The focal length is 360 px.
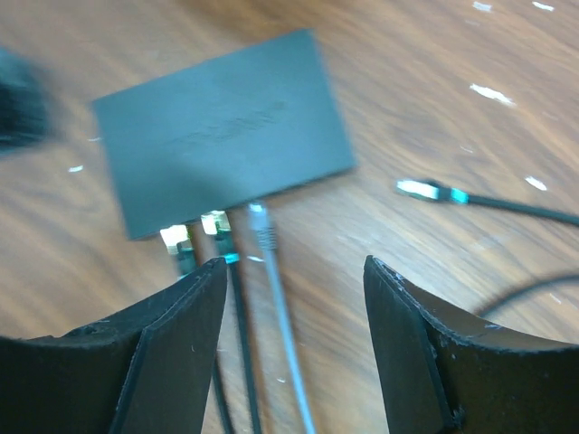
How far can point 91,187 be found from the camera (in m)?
0.260

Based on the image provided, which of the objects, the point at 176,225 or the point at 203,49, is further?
the point at 203,49

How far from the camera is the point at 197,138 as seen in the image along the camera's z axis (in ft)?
0.769

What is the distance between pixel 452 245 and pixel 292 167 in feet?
0.405

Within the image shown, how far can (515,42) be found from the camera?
254mm

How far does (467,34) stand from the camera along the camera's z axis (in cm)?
25.6

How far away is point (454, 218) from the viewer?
24.8cm

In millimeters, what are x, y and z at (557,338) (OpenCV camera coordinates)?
(178, 79, 240)

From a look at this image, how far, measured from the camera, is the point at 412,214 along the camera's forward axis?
24.9cm

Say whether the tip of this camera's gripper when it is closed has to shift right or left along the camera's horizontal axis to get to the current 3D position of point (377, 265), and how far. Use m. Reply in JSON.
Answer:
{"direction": "right", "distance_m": 0.032}

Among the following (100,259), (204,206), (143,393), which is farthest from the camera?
(100,259)

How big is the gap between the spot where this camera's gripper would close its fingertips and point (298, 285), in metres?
0.103

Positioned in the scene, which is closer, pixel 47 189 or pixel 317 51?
pixel 317 51

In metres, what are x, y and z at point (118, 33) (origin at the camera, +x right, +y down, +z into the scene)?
(-0.136, -0.143, 0.267)

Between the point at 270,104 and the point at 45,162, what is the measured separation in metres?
0.176

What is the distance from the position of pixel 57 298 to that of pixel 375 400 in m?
0.238

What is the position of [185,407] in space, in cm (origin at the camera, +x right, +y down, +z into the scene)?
(-3.0, 5.0, 9.5)

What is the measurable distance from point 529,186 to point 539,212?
0.065ft

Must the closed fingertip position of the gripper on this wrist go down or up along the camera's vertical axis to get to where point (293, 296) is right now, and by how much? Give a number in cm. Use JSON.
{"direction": "down", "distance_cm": 3.3}

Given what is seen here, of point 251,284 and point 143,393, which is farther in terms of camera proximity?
point 251,284

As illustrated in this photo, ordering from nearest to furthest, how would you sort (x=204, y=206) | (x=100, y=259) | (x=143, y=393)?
(x=143, y=393), (x=204, y=206), (x=100, y=259)

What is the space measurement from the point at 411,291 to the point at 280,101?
6.63 inches

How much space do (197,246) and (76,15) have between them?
7.94 inches

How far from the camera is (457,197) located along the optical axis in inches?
9.62

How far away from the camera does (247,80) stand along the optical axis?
0.771 ft

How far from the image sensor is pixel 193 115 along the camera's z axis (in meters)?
0.235

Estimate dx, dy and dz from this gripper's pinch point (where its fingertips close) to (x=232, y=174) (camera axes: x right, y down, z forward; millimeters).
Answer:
(-40, -49, 83)
